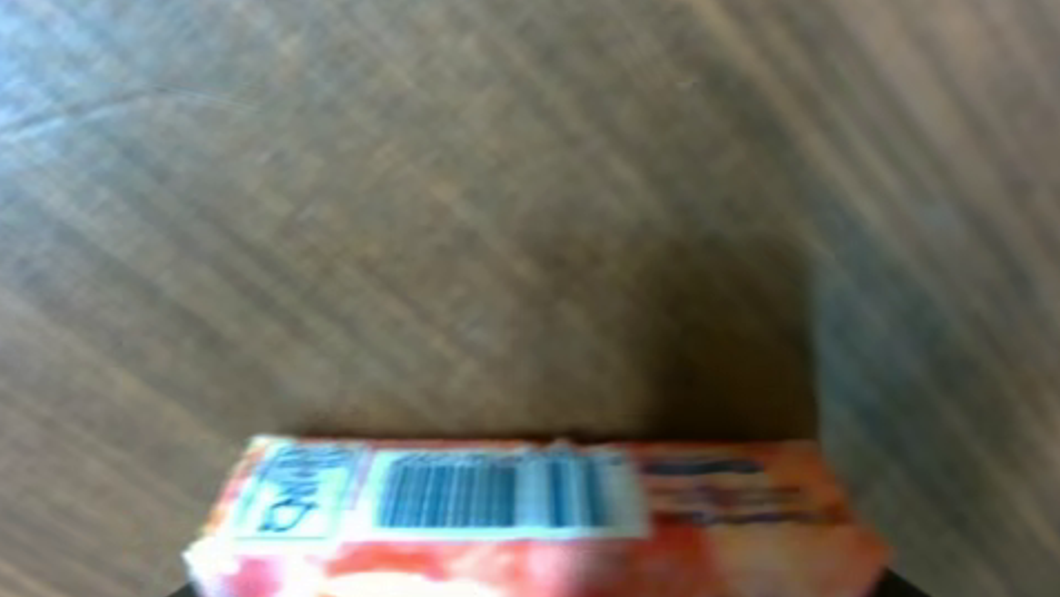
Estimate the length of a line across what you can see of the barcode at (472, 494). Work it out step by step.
Real size ≈ 3.0 cm
Edge pixels: (366, 494), (635, 494)
Apparent size = 635 − 366 = 269 px
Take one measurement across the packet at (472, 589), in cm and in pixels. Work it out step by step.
Real size ≈ 6.9 cm
Edge pixels: (197, 589), (869, 589)
Apparent size = 869 − 197 = 672 px
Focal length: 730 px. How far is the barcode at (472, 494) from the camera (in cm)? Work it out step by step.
Distance from the camera = focal length × real size ÷ apparent size = 730 × 3.0 ÷ 269 = 8.1 cm
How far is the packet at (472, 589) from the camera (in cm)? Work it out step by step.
Distance from the camera = focal length × real size ÷ apparent size = 730 × 6.9 ÷ 672 = 7.5 cm
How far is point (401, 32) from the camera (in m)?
0.073
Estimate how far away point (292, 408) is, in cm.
9.7
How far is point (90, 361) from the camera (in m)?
0.093
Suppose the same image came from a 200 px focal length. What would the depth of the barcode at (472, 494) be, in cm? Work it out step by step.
Distance from the camera = focal length × real size ÷ apparent size = 200 × 3.0 ÷ 269 = 2.2 cm
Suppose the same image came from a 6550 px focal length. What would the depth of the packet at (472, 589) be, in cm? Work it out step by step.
Distance from the camera = focal length × real size ÷ apparent size = 6550 × 6.9 ÷ 672 = 67.3 cm
